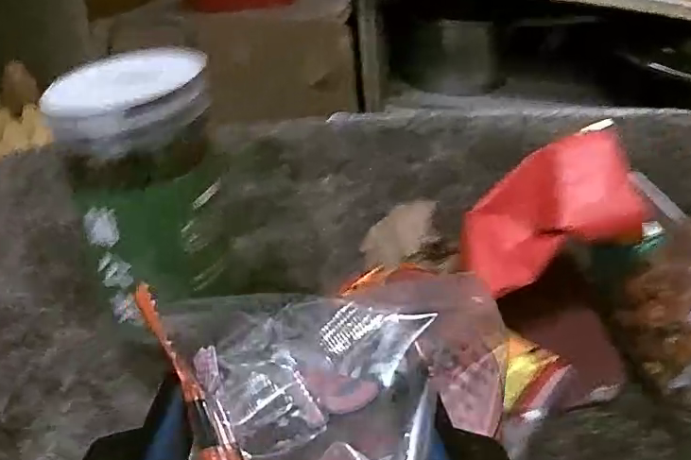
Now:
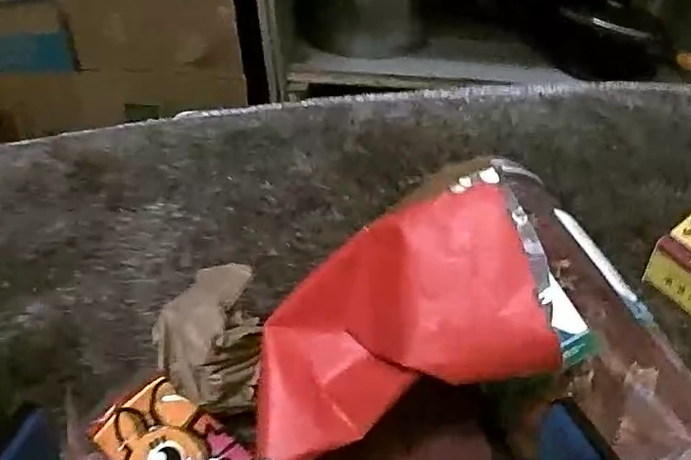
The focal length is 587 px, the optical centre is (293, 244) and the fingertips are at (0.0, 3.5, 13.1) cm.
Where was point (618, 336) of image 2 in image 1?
[679, 244]
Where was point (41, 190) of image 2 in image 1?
[235, 160]
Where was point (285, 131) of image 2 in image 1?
[423, 131]
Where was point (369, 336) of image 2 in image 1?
[536, 216]
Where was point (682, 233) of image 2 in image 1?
out of view
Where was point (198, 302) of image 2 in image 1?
[400, 220]
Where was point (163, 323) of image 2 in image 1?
[370, 238]
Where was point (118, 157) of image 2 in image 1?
[293, 141]
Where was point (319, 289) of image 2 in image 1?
[503, 191]
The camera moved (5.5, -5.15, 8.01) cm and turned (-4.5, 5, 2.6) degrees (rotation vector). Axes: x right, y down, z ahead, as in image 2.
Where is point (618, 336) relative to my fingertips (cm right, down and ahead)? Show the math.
In image 1: (679, 244)
Lens distortion: too large to triangulate
Estimated depth ≈ 14.1 cm
Right of the camera ≈ 8.9 cm
Down from the camera ≈ 2.5 cm
From the fingertips = (right, down, depth) − fingertips = (8.9, 2.5, 14.1) − (0.0, 3.5, 13.1) = (8.9, -1.0, 1.0) cm
If I closed now, would that point be between the fingertips? no
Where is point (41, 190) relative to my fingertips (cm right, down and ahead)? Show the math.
In image 1: (235, 160)
Lens distortion: too large to triangulate
Estimated depth ≈ 28.9 cm
Right of the camera ≈ -13.4 cm
Down from the camera ≈ -2.9 cm
From the fingertips = (right, down, depth) − fingertips = (-13.4, -2.9, 28.9) − (0.0, 3.5, 13.1) = (-13.4, -6.4, 15.8) cm
If I closed now, would that point be between the fingertips? no
